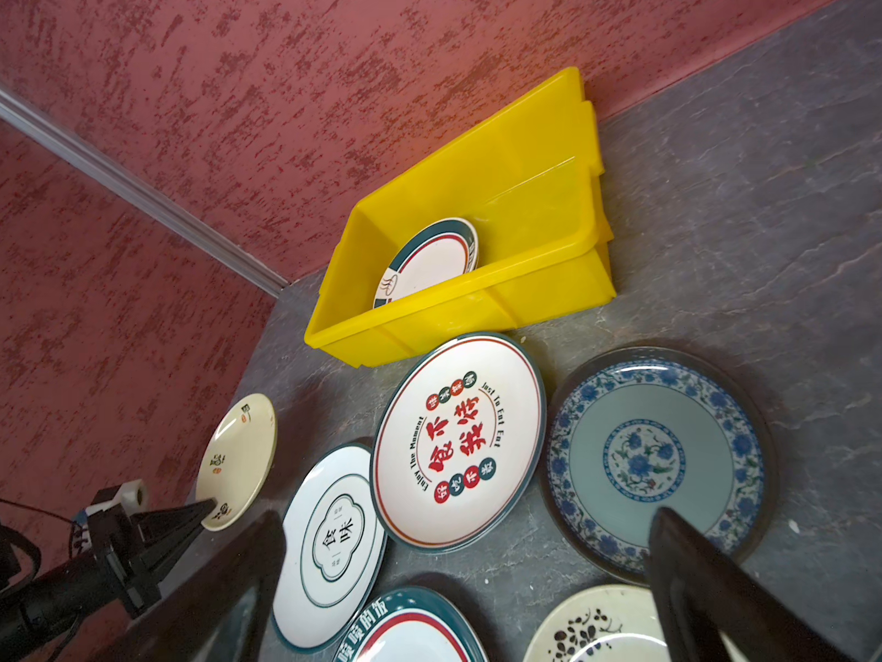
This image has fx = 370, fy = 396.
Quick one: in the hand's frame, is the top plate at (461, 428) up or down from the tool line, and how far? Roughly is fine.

7 in down.

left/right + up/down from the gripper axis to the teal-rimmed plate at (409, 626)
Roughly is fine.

2 in to the left / 10 in down.

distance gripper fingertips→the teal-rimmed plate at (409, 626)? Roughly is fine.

~11 in.

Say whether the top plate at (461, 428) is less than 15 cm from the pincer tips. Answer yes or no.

No.

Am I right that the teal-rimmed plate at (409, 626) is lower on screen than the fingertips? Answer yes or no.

Yes.

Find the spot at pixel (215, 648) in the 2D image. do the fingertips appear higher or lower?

Higher.

